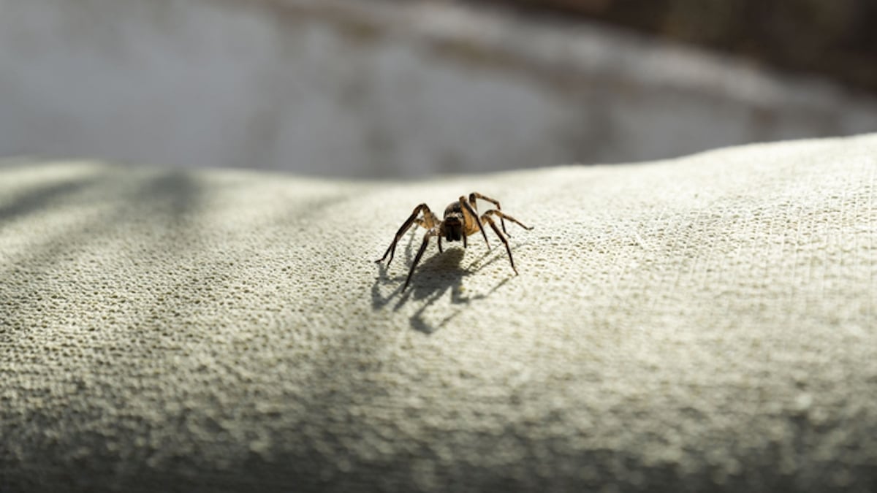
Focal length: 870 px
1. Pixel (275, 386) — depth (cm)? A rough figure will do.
Approximately 10 cm.
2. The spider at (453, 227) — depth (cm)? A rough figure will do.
Approximately 12 cm.
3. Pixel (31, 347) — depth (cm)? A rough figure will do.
Approximately 11 cm.
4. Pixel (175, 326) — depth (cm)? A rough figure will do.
Approximately 11 cm.
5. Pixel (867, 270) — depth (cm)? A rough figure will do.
Approximately 10 cm.
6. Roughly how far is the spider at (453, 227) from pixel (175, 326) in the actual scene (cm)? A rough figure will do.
Approximately 4 cm.
